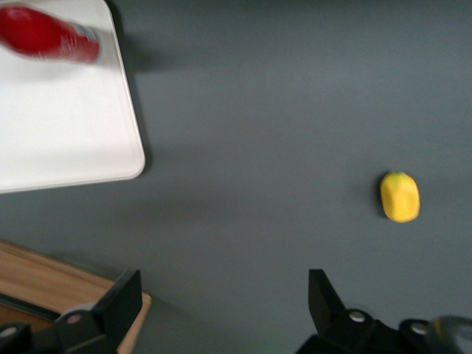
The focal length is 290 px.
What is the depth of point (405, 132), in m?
0.428
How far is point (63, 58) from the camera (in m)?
0.320
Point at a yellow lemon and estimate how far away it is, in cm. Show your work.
Pixel: (399, 188)
Opposite edges: (400, 172), (400, 222)
Size in the image = 222 − 172 = 50 px
True size ≈ 7.8 cm
Depth = focal length × true size ÷ size in the image = 290 × 7.8 ÷ 50 = 45.2 cm
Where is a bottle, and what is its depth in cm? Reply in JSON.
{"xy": [33, 33], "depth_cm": 26.6}
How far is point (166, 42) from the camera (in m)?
0.393
